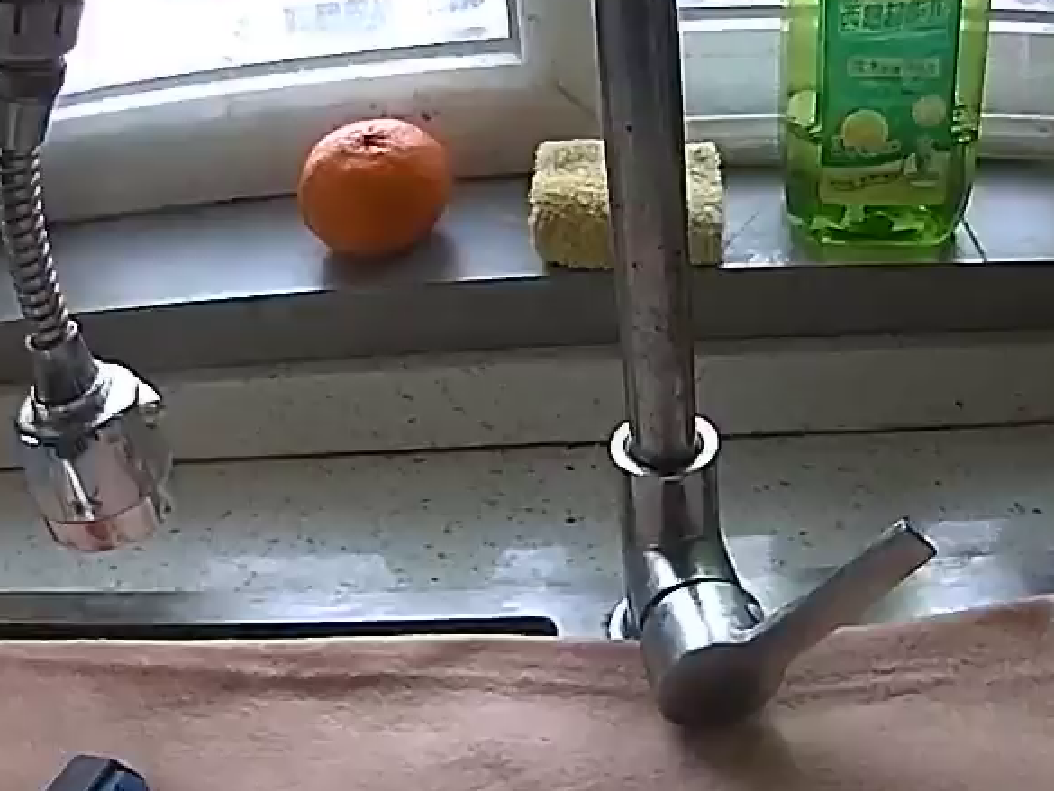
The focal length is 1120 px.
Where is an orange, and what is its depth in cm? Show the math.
Pixel: (379, 182)
Endpoints: (298, 187), (451, 187)
Size in the image = 451 - 298 = 153 px
True size ≈ 7.2 cm
Distance = focal length × true size / size in the image = 1120 × 7.2 / 153 = 52.7 cm
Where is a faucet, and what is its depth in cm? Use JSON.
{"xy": [89, 426], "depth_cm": 31.7}
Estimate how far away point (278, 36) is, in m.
0.57
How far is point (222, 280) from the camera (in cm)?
51.7
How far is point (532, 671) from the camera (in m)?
0.37
